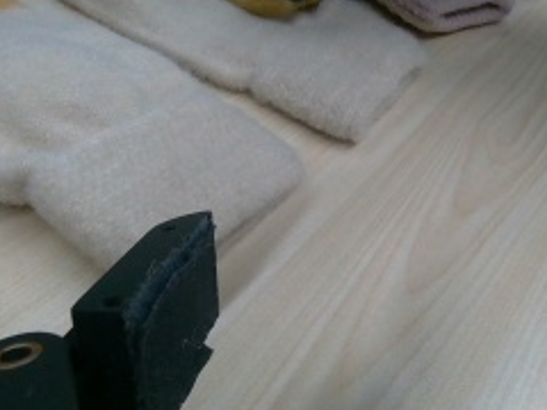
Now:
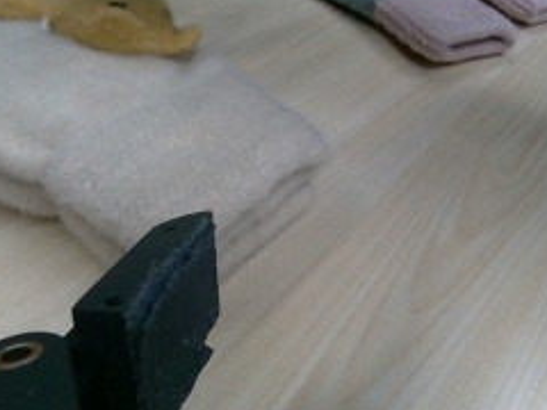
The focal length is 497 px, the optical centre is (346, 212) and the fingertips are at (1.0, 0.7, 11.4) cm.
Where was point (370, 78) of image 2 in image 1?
[359, 51]
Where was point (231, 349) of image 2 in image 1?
[218, 338]
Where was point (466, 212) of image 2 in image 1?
[463, 187]
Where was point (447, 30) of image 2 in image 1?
out of view
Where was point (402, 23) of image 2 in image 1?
out of view
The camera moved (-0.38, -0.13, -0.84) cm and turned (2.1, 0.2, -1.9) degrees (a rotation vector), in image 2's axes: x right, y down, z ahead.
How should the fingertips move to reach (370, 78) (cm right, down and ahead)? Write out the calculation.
Match in image 1: (359, 51)
Lens distortion: small
Corrected for the turn = (359, 51) rotated by (-2.1, -0.2, 1.9) degrees = (362, 71)
Disparity in x = 362 − 370 = -8 px, too small to triangulate
Estimated depth ≈ 25.6 cm
Right of the camera = (x − centre x) × depth / focal length = (370 − 346) × 25.6 / 497 = 1.2 cm
Down from the camera = (y − centre y) × depth / focal length = (78 − 212) × 25.6 / 497 = -6.9 cm
From the fingertips = (right, down, depth) − fingertips = (1.2, -6.9, 25.6) − (1.0, 0.7, 11.4) = (0.2, -7.6, 14.2) cm
Is that point where the fingertips would close? no
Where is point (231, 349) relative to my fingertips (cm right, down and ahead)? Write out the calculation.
Match in image 1: (218, 338)
Lens distortion: small
Corrected for the turn = (218, 338) rotated by (-2.1, -0.2, 1.9) degrees = (210, 353)
Disparity in x = 210 − 231 = -21 px
Pixels from centre = 210 − 346 = -136 px
Depth = (focal length × move right − pixels from centre × move ahead) / disparity = (497 × (-0.38) − (-136) × (-0.84)) / (-21) = (-188.86 − 114.24) / (-21) = -303.1 / (-21) = 14.4 cm
Right of the camera = (x − centre x) × depth / focal length = (231 − 346) × 14.4 / 497 = -3.3 cm
Down from the camera = (y − centre y) × depth / focal length = (349 − 212) × 14.4 / 497 = 4.0 cm
From the fingertips = (right, down, depth) − fingertips = (-3.3, 4.0, 14.4) − (1.0, 0.7, 11.4) = (-4.3, 3.3, 3.0) cm
Is that point where the fingertips would close? no
